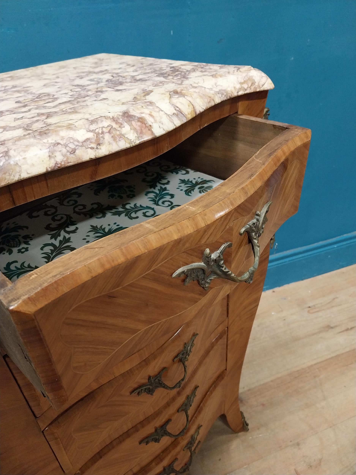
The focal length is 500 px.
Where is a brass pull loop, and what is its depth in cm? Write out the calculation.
Pixel: (216, 257)
Edge pixels: (185, 285), (271, 203)
Size in the image = √((271 - 185)² + (285 - 203)²) = 119 px
True size ≈ 11.5 cm
Depth = focal length × true size / size in the image = 500 × 11.5 / 119 = 48.3 cm
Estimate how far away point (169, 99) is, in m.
0.516
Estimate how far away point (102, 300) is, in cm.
41.0
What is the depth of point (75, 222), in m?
0.597
